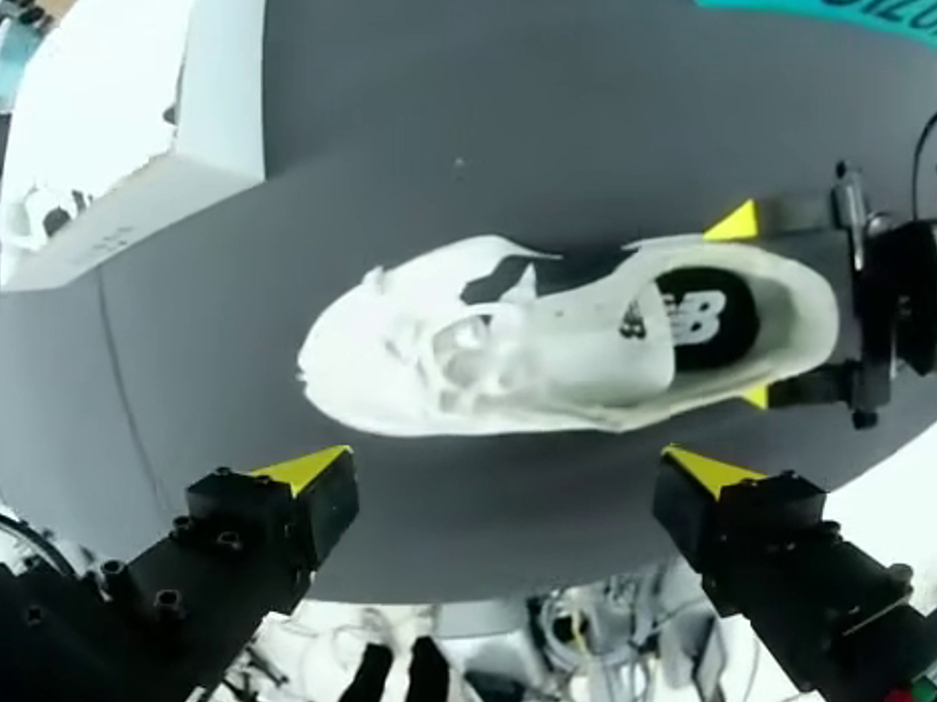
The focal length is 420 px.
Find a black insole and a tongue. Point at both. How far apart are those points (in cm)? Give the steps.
Black insole: pixel (713, 309), depth ≈ 22.0 cm
Tongue: pixel (604, 356), depth ≈ 17.8 cm
Gap in the image plane ≈ 7.6 cm
Depth gap = 22.0 − 17.8 = 4.2 cm
Distance = √(gap in the image plane² + depth gap²) = √(7.6² + 4.2²) = 8.7 cm
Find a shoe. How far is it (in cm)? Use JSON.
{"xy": [490, 335], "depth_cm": 18.9}
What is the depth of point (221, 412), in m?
0.283
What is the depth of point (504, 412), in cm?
18.4
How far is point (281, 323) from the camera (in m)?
0.274
